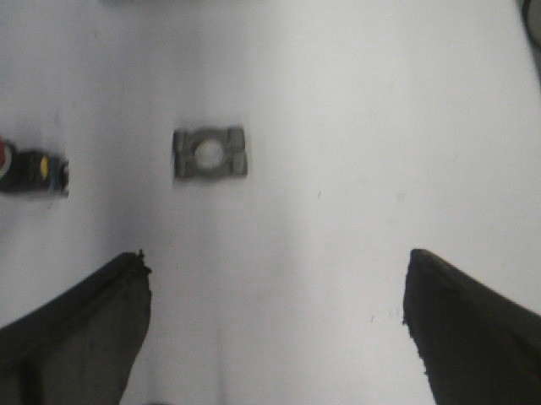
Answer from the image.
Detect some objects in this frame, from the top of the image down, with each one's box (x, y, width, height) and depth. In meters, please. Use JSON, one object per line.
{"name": "dark gray object", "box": [173, 127, 75, 52], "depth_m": 0.301}
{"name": "dark gray object", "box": [0, 139, 68, 57], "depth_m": 0.266}

